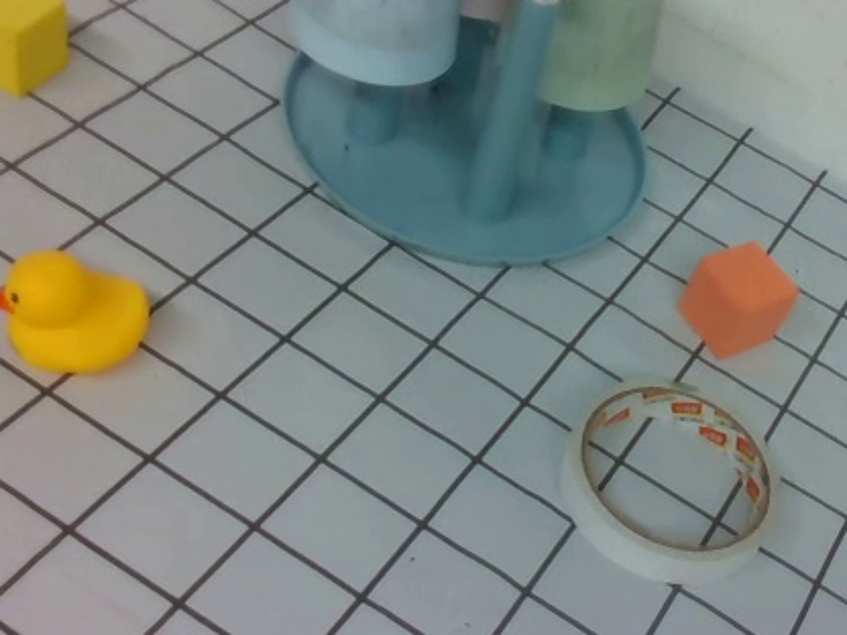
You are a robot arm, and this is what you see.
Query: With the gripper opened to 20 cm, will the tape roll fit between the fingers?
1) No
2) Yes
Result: 2)
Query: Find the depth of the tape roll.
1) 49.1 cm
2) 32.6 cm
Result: 1)
